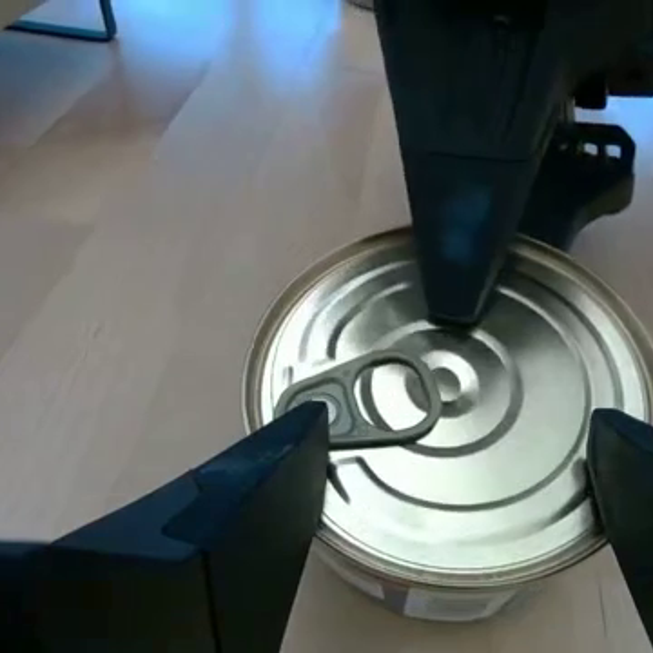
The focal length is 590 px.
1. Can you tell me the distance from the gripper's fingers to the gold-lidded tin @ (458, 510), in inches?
0.5 in.
